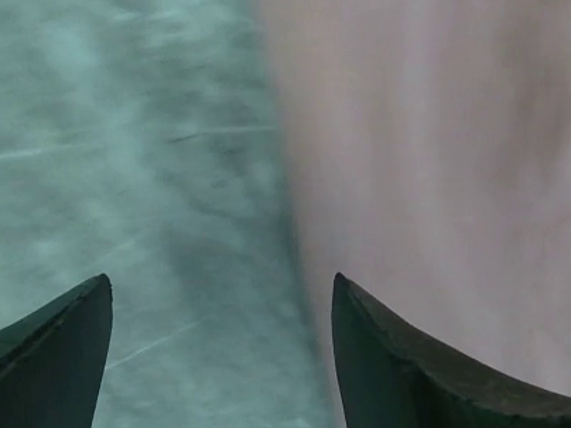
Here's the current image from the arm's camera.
est. distance point [404, 404] to the shirt at [482, 125]:
12.9 cm
nearer the camera, the shirt at [482, 125] or point [95, 4]:
point [95, 4]
nearer of point [517, 71] and point [404, 404]:
point [404, 404]
point [314, 396] depth (from camera):
23.9 cm
farther from lens, point [355, 157] or point [498, 260]:
point [498, 260]
distance from camera to point [471, 277]:
22.0 cm
